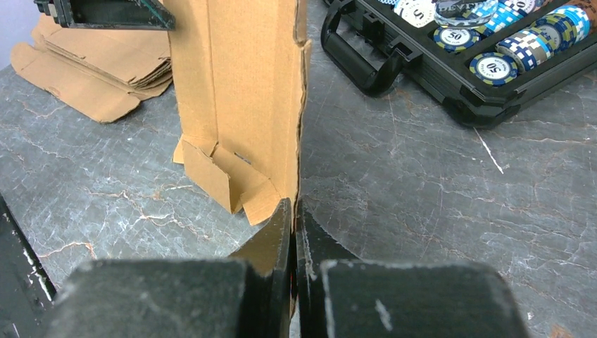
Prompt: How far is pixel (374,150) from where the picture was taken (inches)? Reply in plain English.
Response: Maybe 12.7 in.

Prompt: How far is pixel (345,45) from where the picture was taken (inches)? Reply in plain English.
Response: Maybe 14.6 in.

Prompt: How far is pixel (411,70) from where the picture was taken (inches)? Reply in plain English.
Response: Maybe 13.0 in.

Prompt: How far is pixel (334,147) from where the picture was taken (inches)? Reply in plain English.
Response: Maybe 13.1 in.

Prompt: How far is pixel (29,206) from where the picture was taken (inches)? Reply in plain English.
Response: Maybe 14.8 in.

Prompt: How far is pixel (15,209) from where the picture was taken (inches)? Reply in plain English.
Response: Maybe 14.9 in.

